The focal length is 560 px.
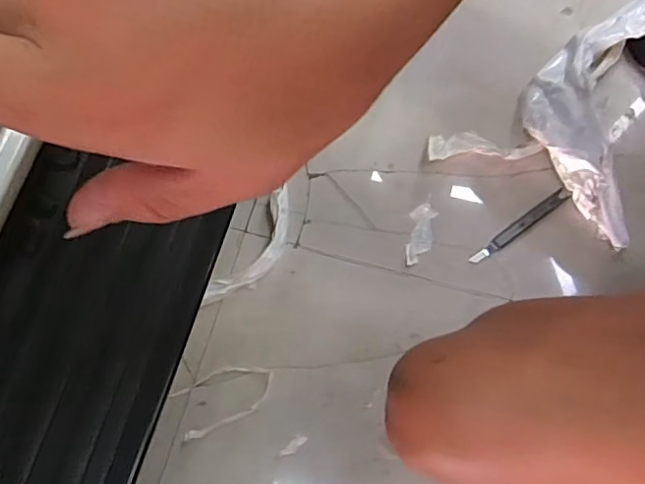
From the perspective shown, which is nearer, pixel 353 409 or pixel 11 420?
pixel 11 420

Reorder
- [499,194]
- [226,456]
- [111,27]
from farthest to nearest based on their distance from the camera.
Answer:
1. [499,194]
2. [226,456]
3. [111,27]

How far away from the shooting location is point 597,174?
2.378 ft

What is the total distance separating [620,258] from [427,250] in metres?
0.251

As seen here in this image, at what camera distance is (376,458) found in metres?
0.696

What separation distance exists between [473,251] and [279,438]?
347mm

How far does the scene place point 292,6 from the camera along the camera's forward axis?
135 mm

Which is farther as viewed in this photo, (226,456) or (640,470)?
(226,456)

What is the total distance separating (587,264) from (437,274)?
196 millimetres

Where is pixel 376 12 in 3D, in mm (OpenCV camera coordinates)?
(14, -58, 143)

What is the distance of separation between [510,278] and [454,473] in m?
0.372

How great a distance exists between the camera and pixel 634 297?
1.481ft

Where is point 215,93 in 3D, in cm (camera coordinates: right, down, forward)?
(-2.6, -3.6, 13.5)

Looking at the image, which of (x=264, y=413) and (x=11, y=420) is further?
(x=264, y=413)

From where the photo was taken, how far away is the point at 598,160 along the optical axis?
2.387ft

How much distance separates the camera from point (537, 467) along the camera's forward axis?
1.294 feet

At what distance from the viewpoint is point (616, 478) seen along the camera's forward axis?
38.4 centimetres

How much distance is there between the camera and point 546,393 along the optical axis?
15.66 inches

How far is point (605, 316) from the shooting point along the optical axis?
0.434m

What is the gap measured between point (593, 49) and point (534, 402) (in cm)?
59.9

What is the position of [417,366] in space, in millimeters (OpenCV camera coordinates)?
(74, 98, 440)

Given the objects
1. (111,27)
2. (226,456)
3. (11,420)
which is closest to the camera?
(111,27)
